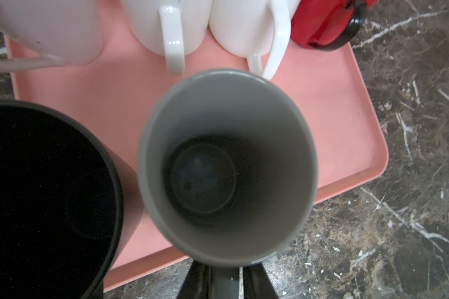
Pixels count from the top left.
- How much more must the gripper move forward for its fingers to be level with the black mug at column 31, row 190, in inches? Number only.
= 1.5
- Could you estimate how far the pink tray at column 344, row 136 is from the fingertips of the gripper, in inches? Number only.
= 8.8
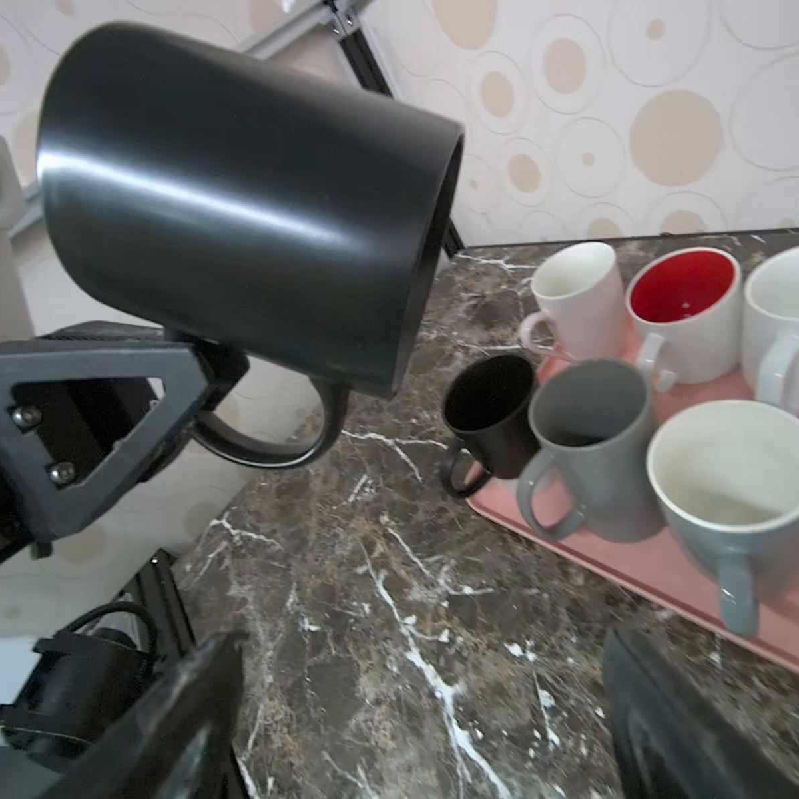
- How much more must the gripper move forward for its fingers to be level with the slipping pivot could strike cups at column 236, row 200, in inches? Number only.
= 2.1
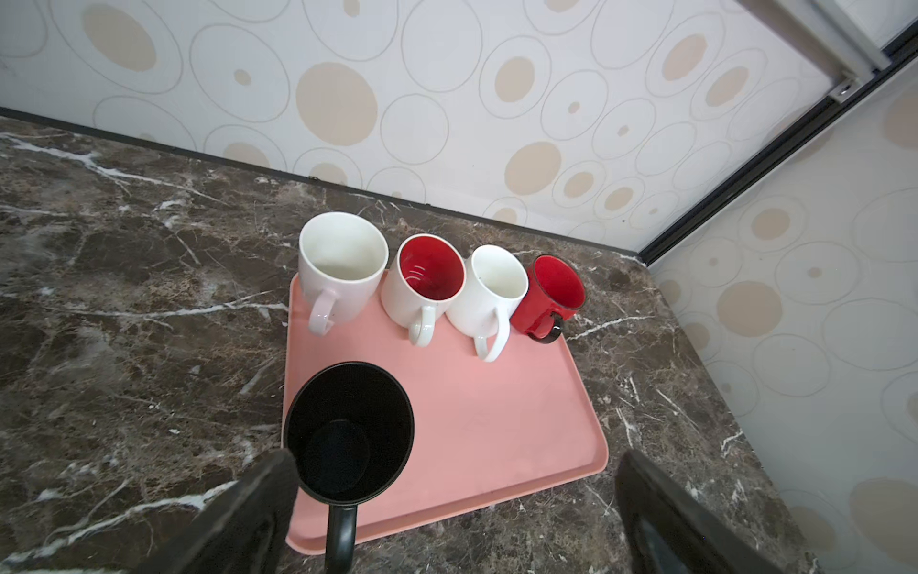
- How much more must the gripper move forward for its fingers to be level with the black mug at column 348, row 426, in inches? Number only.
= 6.2
